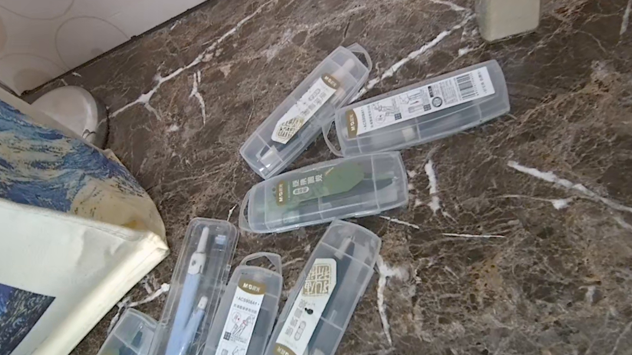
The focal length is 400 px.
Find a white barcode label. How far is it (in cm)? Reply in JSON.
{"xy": [449, 92], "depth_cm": 29.5}
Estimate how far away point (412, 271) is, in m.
0.28
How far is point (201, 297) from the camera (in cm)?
31.4
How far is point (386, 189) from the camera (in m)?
0.29
